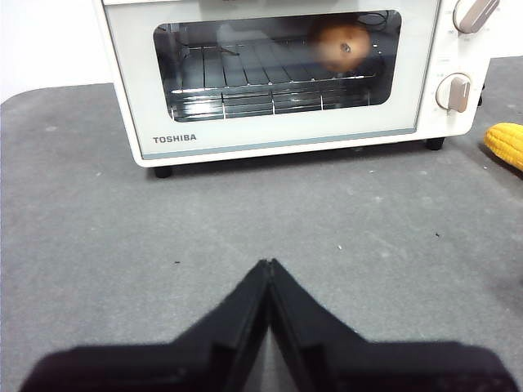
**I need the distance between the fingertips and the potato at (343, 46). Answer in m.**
0.288

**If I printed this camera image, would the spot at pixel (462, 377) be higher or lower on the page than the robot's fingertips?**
lower

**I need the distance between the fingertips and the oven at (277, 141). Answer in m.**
0.278

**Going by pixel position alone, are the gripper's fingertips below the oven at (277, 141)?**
yes

